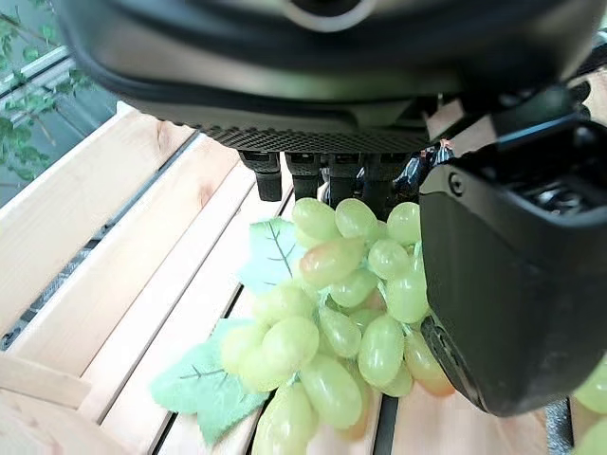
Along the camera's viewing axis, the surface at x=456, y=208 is sixty-six millimetres out.
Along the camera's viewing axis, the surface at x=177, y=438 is one hundred seventy-five millimetres out.
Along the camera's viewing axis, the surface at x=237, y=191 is three hundred thirty-three millimetres out.
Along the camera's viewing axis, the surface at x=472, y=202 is sixty millimetres out.
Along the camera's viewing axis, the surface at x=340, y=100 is fifty-two millimetres out.
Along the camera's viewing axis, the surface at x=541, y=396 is seventy millimetres out.
